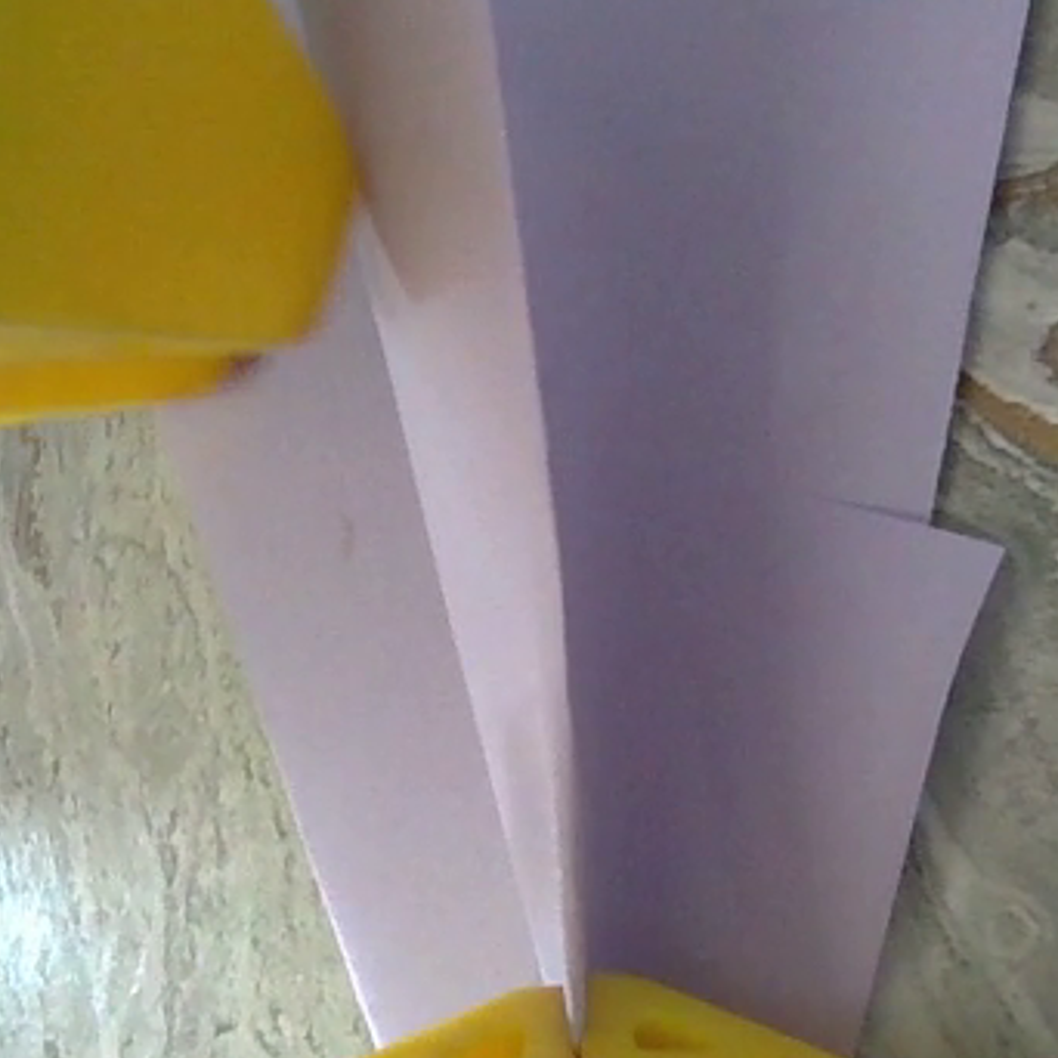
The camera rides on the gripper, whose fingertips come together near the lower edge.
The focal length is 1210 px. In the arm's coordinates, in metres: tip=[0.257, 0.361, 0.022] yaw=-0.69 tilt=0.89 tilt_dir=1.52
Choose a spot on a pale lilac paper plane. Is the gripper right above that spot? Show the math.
Pale lilac paper plane: pixel (759, 51)
Going straight down, the gripper lands at: (623, 1034)
Gap right in the picture: about 0.021 m
Gap up in the picture: about 0.078 m
Picture right, in the arm's axes = (cos(yaw), sin(yaw)) = (cos(-0.69), sin(-0.69)) = (0.771, -0.637)
Picture up, in the arm's axes = (-sin(yaw), cos(yaw)) = (0.637, 0.771)
Move = gap right * picture right + gap up * picture up = 0.021 * (0.771, -0.637) + 0.078 * (0.637, 0.771) = (0.066, 0.047) m
Target = tip + move = (0.257, 0.361) + (0.066, 0.047) = (0.323, 0.408) m
Length of the move = sqrt(0.066^2 + 0.047^2) = 0.081 m
Lined up (within 0.02 m)? 0.081 >= 0.02, so no
